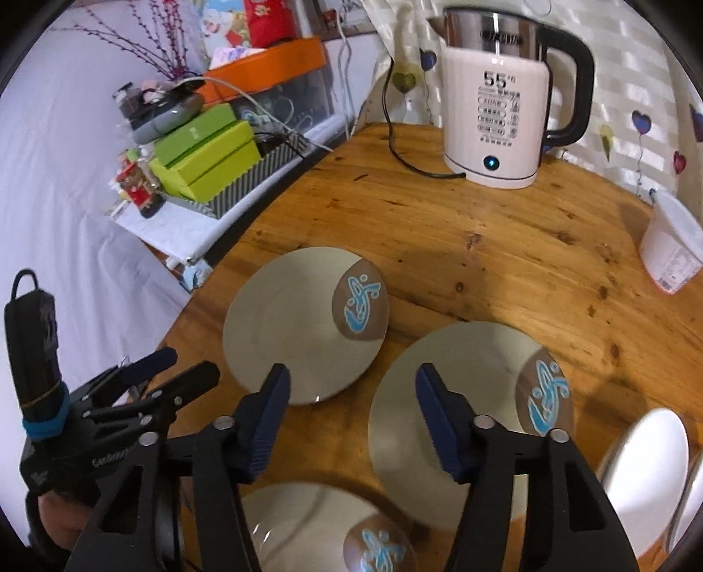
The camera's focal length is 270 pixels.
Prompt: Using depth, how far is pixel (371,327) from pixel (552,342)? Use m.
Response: 0.157 m

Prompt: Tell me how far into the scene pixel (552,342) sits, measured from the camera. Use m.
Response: 0.180 m

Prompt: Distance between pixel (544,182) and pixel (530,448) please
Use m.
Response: 0.384 m

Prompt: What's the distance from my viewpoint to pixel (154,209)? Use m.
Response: 0.479 m

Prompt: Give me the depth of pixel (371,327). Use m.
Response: 0.206 m

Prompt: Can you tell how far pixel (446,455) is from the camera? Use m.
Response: 0.071 m

